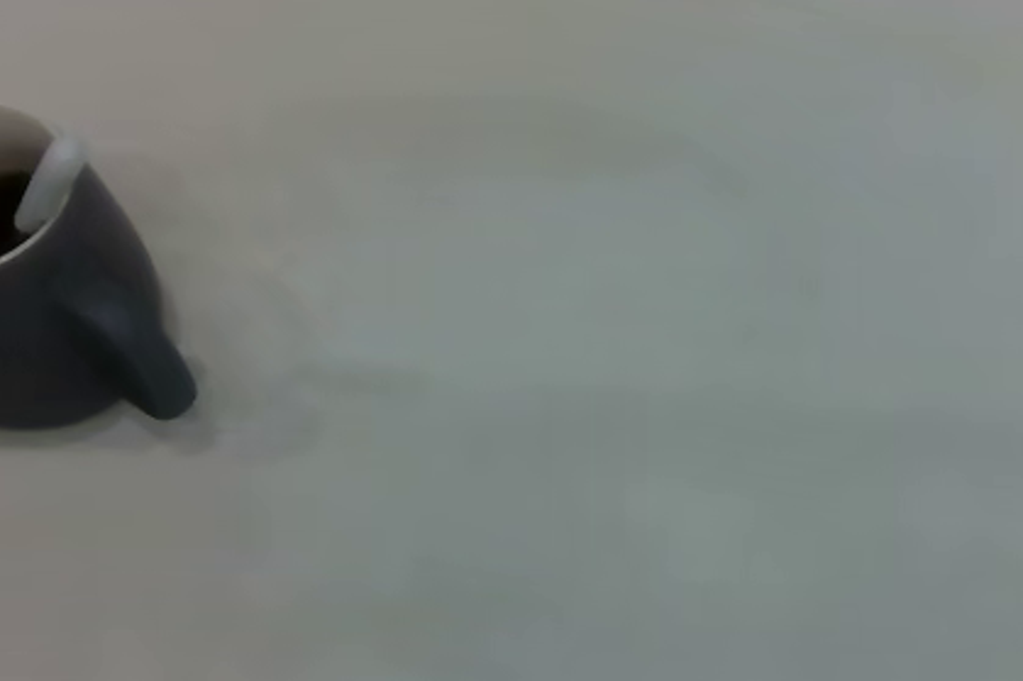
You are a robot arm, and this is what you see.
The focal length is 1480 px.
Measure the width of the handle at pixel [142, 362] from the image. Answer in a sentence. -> To fit around the handle at pixel [142, 362], the fingers should spread 0.9 in.
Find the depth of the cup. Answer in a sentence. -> The cup appears at a camera distance of 19.4 in.
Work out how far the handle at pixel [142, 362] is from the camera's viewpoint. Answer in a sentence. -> The handle at pixel [142, 362] lies at roughly 19.9 in from the camera.
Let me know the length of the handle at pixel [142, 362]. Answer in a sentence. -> The estimate for the length of the handle at pixel [142, 362] is 2.2 in.
